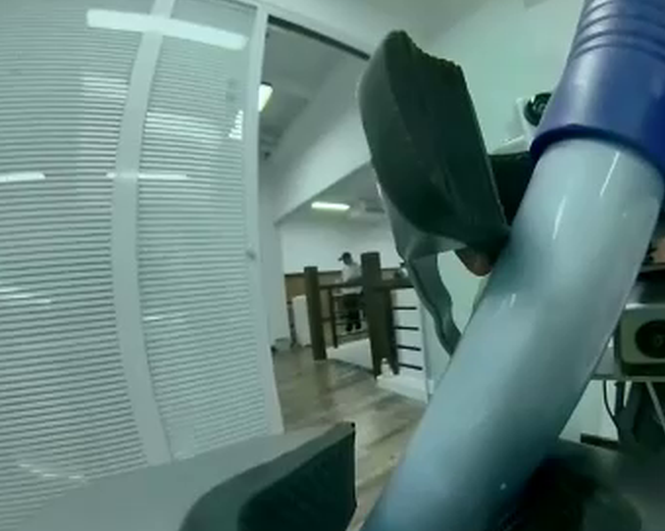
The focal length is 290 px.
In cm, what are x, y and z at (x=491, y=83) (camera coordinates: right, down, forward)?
(75.7, -95.3, 122.7)

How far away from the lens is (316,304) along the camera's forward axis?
4.285 m

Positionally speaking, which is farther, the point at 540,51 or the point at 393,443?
the point at 393,443

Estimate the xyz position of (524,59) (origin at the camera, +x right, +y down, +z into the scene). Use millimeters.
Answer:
(860, -1023, 1062)

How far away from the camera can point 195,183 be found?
1.142 m

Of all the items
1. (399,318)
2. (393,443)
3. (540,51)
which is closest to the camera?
(540,51)

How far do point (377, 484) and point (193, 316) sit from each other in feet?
4.019

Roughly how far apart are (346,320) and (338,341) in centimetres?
38.2

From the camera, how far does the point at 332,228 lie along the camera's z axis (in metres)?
5.517

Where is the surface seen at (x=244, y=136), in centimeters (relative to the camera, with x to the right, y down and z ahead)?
(-39.3, -55.1, 124.8)

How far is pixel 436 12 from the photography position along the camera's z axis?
1.456m

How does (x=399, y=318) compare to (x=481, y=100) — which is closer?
(x=481, y=100)

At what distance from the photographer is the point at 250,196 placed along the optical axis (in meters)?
1.243

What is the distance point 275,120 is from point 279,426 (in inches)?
171.63

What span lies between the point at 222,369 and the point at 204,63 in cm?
127.6

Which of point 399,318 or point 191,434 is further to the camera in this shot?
point 399,318

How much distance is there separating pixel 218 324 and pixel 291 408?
1.813m

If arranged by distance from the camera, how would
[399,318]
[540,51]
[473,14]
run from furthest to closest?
[399,318]
[473,14]
[540,51]

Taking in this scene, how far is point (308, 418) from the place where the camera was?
2340 mm

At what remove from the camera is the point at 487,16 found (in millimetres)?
1172

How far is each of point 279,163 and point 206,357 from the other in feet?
14.135

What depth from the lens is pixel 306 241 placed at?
5.356m

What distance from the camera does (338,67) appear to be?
3299 millimetres
